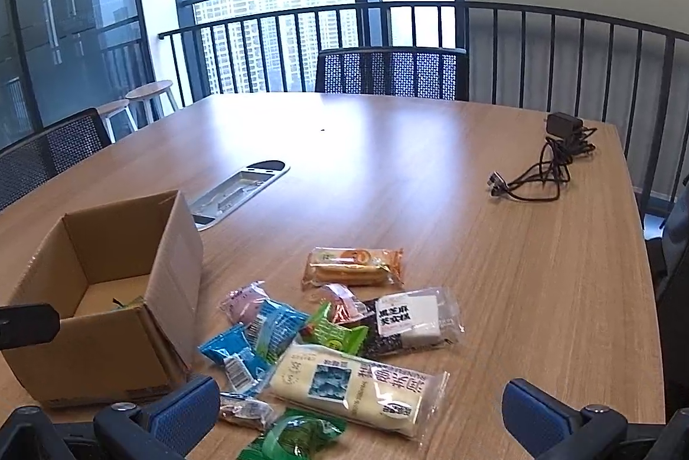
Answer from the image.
Operator: Pick the item nearer the photo's left edge: the green pack located at (297, 443) or the black-and-white pack located at (409, 318)? Answer in JSON.
Robot: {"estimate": "the green pack"}
Operator: Which way must the camera pan, left or right, for the open cardboard box located at (169, 262) to arrive at the middle of the frame? Answer in JSON.
Robot: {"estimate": "left"}
Operator: The open cardboard box located at (169, 262) lands on which side, right or left, if the image is flipped side-to-side? Answer in JSON.
Robot: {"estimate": "right"}
